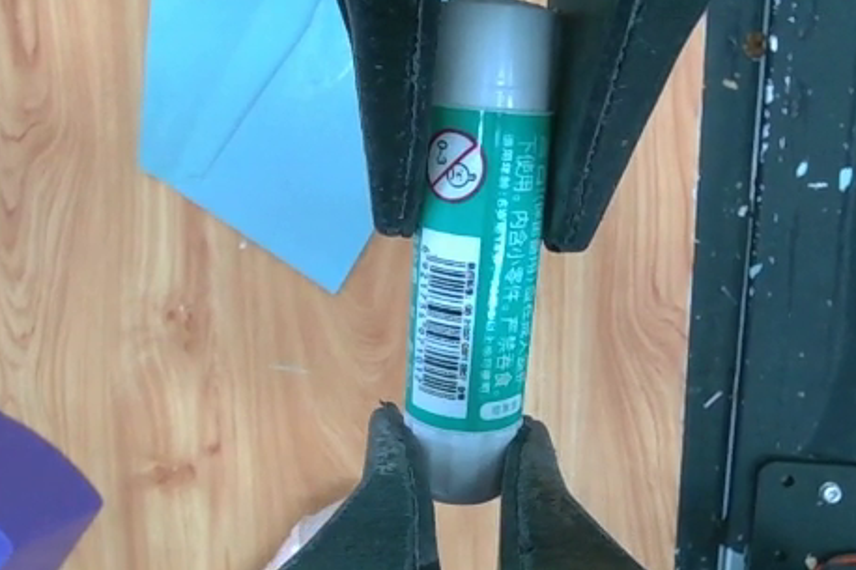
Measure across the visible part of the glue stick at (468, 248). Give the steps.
Actual size: about 1.8 cm
Edges: (415, 243), (538, 256)
Apparent size = sqrt((538 - 415)^2 + (256 - 243)^2) = 124 px
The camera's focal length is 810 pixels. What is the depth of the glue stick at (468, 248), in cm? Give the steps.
Distance from the camera = focal length * actual size / apparent size = 810 * 1.8 / 124 = 11.8 cm
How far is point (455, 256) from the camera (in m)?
0.114
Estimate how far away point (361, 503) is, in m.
0.100
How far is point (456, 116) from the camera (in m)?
0.109
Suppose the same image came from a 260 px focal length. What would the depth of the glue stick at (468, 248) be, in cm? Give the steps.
Distance from the camera = focal length * actual size / apparent size = 260 * 1.8 / 124 = 3.8 cm
